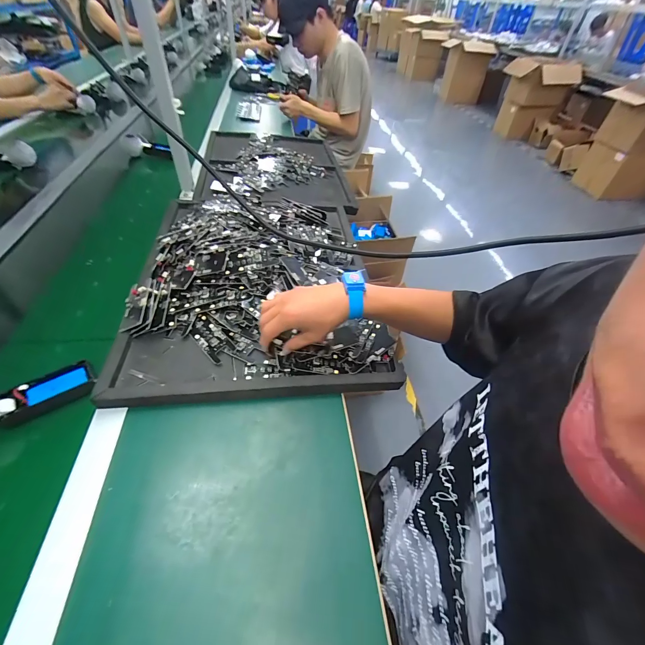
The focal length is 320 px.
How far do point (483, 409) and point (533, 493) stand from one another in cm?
10.6

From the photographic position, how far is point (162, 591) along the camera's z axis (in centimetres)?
30.6

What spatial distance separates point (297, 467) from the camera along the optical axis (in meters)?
0.403

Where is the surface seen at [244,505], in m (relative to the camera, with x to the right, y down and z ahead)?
(-0.090, 0.212, 0.368)

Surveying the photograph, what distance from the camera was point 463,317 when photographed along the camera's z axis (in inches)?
18.27

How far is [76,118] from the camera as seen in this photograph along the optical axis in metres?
1.243

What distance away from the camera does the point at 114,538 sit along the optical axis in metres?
0.333

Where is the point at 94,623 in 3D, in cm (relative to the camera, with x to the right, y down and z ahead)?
(-20.4, 26.8, 28.4)

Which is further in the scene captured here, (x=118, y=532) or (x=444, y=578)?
(x=118, y=532)

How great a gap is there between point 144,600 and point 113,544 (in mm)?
65

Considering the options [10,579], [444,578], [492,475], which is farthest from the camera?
[10,579]

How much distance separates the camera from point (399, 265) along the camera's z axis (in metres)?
1.118

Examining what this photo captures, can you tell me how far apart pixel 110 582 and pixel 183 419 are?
17.2 centimetres

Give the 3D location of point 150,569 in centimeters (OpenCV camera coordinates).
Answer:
(-17.2, 24.7, 31.9)

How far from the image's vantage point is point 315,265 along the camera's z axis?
615mm

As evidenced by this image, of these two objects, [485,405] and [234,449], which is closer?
[485,405]

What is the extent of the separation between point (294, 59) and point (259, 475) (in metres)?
2.735

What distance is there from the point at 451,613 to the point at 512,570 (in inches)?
4.27

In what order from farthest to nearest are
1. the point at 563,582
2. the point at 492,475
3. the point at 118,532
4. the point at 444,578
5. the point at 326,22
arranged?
the point at 326,22 → the point at 118,532 → the point at 444,578 → the point at 492,475 → the point at 563,582

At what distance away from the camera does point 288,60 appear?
7.375 feet

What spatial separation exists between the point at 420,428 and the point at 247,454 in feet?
3.166

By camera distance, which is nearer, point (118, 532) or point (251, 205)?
point (118, 532)

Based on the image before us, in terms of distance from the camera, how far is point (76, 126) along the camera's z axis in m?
1.264
